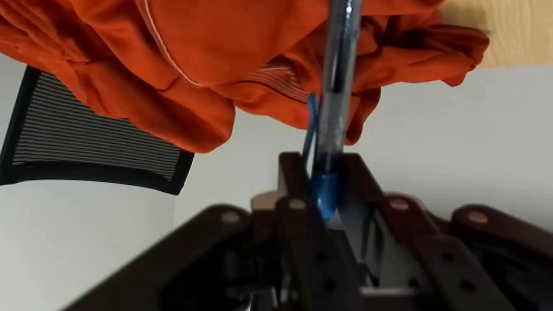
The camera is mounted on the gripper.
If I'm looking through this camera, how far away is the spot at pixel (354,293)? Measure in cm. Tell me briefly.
9.0 centimetres, roughly.
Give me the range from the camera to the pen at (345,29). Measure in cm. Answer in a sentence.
The camera is 14.6 centimetres from the pen at (345,29).
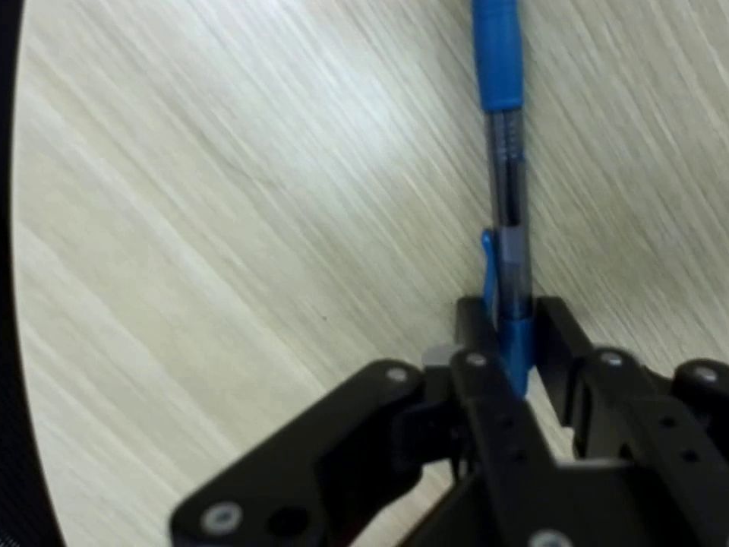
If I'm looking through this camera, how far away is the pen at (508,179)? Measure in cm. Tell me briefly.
14.2 centimetres, roughly.
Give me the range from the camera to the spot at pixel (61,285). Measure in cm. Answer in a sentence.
The camera is 16.9 centimetres from the spot at pixel (61,285).
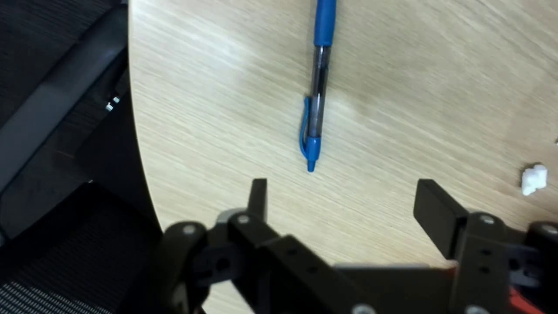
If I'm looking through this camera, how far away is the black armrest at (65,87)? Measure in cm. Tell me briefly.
35.7 centimetres, roughly.
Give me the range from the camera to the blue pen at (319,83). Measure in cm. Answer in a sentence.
The camera is 20.2 centimetres from the blue pen at (319,83).
